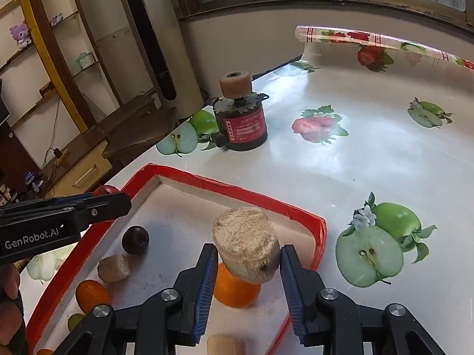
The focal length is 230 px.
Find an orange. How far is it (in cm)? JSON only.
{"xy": [90, 293], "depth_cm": 14.9}
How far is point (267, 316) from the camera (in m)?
0.150
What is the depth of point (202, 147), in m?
0.299
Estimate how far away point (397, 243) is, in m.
0.164
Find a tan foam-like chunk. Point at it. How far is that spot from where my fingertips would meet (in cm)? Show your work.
Where the fingertips would meet: pixel (249, 254), depth ~ 12.9 cm
Tan foam-like chunk: pixel (246, 241), depth ~ 11.0 cm
Forward = object depth - fingertip depth = 11.0 - 12.9 = -1.9 cm
Right of the fingertips ~ -0.2 cm
Down from the fingertips ~ -1.2 cm
Straight-line distance = sqrt(forward**2 + right**2 + down**2) = sqrt((-1.9)**2 + (-0.2)**2 + (-1.2)**2) = 2.3 cm
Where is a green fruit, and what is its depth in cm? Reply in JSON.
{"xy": [368, 255], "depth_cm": 16.4}
